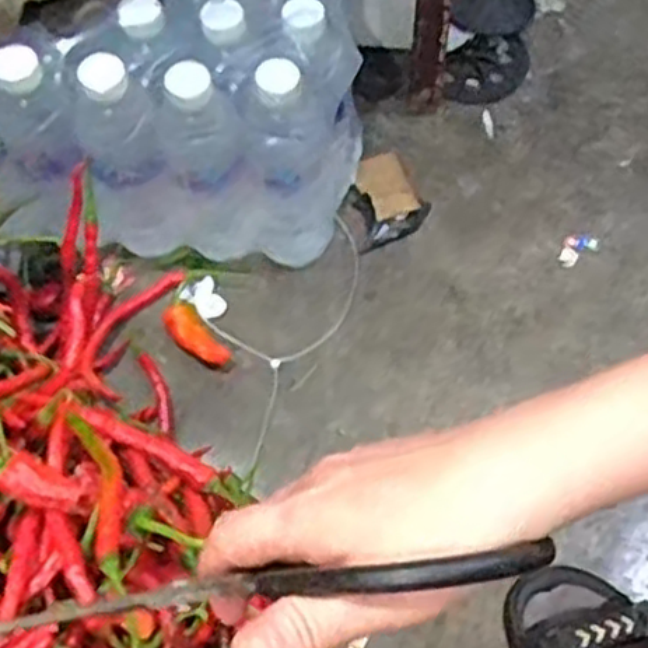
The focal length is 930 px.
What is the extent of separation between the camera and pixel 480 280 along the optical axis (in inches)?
32.39

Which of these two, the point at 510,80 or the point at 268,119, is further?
the point at 510,80

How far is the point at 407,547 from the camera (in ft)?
1.00

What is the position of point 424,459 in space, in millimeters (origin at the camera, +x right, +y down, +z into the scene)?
(35, 47, 321)

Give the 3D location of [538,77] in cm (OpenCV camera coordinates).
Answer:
(21.5, -24.8, 91.8)

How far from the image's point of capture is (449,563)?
0.29 metres

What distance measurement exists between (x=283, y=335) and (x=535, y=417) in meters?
0.50

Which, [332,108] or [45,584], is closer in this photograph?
[45,584]

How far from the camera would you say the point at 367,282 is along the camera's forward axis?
821 mm

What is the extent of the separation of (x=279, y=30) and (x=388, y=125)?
0.711ft

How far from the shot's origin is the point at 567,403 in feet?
1.05

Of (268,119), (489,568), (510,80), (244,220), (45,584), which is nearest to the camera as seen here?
(489,568)

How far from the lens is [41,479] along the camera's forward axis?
0.53 meters

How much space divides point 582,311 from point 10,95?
1.628 feet

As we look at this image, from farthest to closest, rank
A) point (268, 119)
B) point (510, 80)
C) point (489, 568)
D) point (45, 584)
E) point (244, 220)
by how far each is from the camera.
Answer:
1. point (510, 80)
2. point (244, 220)
3. point (268, 119)
4. point (45, 584)
5. point (489, 568)

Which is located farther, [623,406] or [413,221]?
[413,221]

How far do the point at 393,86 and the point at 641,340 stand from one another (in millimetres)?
341

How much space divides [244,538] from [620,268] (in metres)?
0.59

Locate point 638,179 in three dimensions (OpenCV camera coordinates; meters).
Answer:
(0.304, -0.139, 0.878)

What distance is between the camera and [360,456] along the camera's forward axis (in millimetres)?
347

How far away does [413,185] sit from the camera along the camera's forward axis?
85.8cm

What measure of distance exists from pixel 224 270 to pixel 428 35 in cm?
27.2

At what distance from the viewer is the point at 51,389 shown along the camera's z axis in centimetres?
60.3
